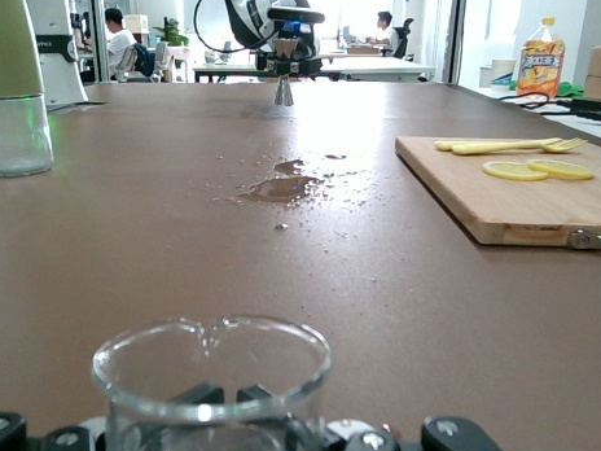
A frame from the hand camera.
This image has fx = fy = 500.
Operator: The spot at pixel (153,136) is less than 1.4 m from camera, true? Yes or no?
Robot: yes
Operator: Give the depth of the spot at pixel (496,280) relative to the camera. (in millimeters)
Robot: 315 mm
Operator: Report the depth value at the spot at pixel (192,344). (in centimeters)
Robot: 14 cm
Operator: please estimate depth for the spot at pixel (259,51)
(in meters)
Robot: 1.02 m
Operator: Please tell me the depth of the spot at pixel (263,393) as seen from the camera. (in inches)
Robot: 5 in
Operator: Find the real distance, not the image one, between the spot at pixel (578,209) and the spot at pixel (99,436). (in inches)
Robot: 15 in
